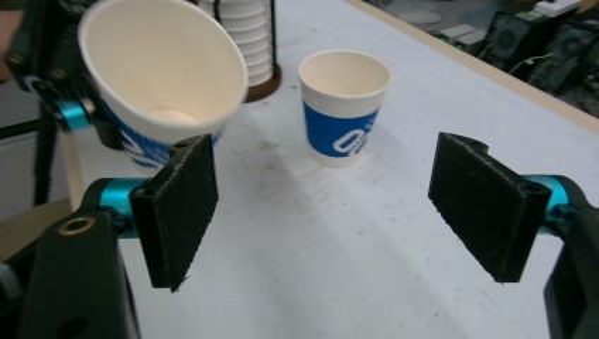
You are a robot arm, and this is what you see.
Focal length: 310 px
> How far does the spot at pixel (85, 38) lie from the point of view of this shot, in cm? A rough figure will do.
approximately 14 cm
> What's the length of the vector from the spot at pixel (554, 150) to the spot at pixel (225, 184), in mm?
approximately 353 mm
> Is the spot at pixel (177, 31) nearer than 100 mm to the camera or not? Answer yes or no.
no
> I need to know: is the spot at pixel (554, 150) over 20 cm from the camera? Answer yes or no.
yes
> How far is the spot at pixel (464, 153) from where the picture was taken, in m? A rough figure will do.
approximately 0.09 m
